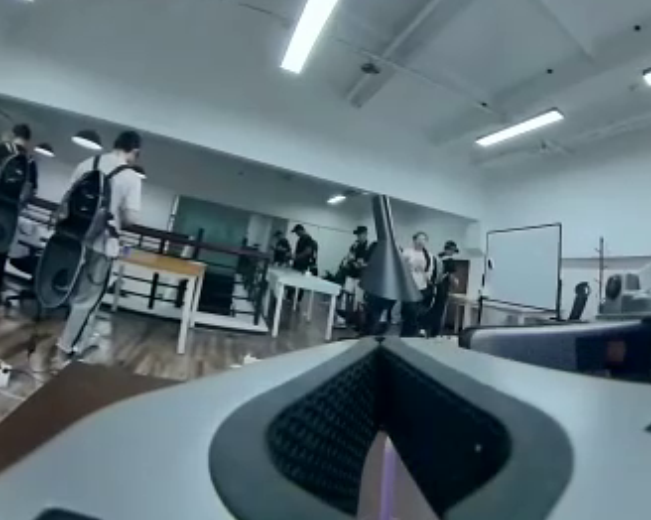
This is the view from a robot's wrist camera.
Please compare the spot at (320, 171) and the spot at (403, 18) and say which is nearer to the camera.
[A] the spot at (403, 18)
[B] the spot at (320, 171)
A
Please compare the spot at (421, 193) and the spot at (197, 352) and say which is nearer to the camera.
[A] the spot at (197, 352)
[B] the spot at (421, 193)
A
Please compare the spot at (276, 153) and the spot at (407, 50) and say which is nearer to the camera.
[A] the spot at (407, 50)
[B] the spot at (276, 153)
A
